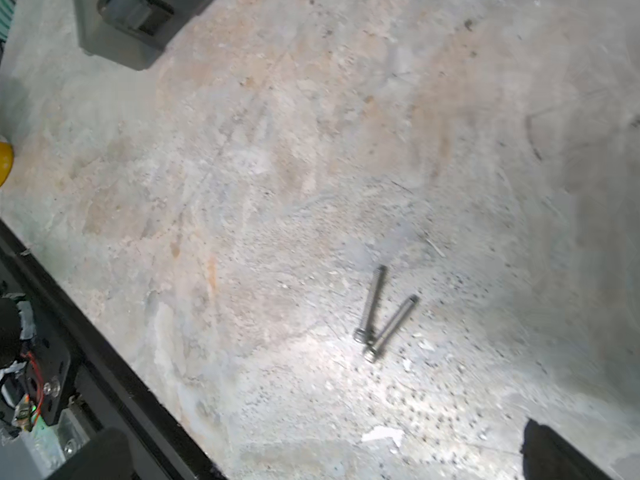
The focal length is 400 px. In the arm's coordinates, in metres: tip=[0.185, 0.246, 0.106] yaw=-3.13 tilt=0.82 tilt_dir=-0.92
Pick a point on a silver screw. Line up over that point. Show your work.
Silver screw: pixel (362, 334)
Going straight down, the gripper lands at: (439, 377)
Offset right in the image ≈ -0.035 m
Offset up in the image ≈ 0.016 m
Image right, in the arm's axes = (cos(yaw), sin(yaw)) = (cos(-3.13), sin(-3.13)) = (-1.000, -0.012)
Image up, in the arm's axes = (-sin(yaw), cos(yaw)) = (0.012, -1.000)
Move = offset right × image right + offset up × image up = -0.035 × (-1.000, -0.012) + 0.016 × (0.012, -1.000) = (0.035, -0.016) m
Goal = tip + move = (0.185, 0.246) + (0.035, -0.016) = (0.220, 0.230) m
Length of the move = √(0.035² + (-0.016)²) = 0.038 m
Already lined up (within 0.02 m)? 0.038 ≥ 0.02, so no
